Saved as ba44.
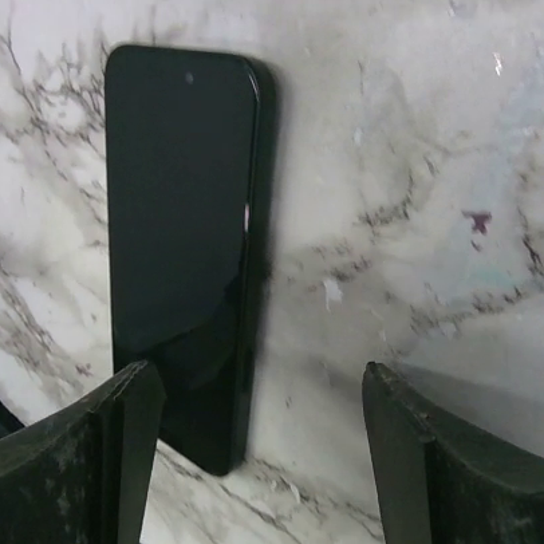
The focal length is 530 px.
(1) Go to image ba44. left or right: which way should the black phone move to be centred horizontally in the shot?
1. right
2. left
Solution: 1.
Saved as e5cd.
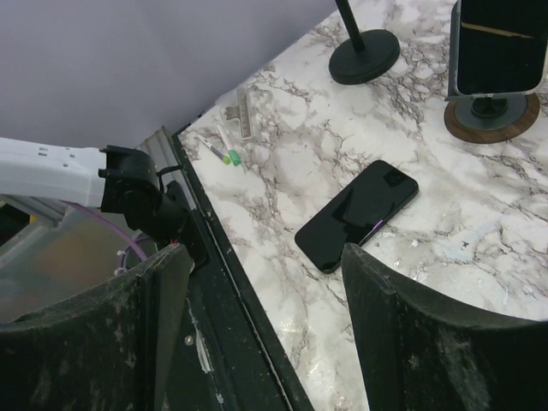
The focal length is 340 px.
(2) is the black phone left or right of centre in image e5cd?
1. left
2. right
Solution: 2.
